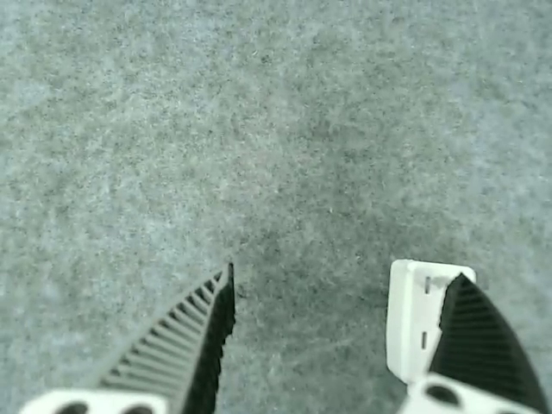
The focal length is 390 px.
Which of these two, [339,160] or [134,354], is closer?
[134,354]

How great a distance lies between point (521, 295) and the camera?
0.554 feet

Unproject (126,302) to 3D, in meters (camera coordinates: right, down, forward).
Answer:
(-0.056, 0.039, 0.157)

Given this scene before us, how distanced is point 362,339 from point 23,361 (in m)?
0.132

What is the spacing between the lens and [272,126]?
178 millimetres

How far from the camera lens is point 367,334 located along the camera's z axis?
16.0 cm

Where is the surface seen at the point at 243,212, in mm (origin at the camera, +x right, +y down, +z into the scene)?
(-10, 4, 168)

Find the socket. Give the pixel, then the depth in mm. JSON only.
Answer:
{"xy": [414, 315], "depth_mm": 145}

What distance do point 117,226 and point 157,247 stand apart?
0.062 feet

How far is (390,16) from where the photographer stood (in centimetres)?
19.3

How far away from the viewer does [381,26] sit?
19.2cm

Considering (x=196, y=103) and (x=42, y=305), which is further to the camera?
(x=196, y=103)

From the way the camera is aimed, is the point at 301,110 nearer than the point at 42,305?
No

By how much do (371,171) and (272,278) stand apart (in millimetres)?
65

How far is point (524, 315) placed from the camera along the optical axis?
0.167 m

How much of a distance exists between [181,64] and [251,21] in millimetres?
40

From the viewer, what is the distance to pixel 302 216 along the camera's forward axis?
0.555 ft

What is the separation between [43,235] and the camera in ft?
0.529
